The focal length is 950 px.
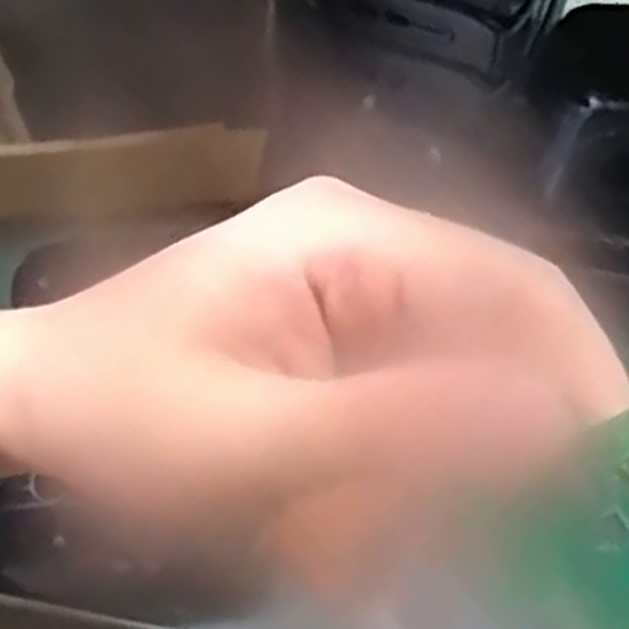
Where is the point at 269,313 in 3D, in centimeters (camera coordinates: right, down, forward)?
(-0.8, 0.0, 16.1)

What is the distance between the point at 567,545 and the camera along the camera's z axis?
0.490 feet

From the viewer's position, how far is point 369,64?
18.08 inches

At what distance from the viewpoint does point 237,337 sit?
0.162 m

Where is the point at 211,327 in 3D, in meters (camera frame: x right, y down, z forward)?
(-0.018, 0.002, 0.162)

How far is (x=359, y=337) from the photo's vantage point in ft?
0.533

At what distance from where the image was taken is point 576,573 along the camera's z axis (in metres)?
0.150

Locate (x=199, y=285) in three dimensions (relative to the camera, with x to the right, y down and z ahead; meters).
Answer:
(-0.020, -0.005, 0.165)

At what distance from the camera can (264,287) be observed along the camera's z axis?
0.526 feet

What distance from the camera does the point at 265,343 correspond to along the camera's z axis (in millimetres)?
163

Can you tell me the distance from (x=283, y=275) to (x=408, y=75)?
0.323m

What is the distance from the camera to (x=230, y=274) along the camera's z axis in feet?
0.538

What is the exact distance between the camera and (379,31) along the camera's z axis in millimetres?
431
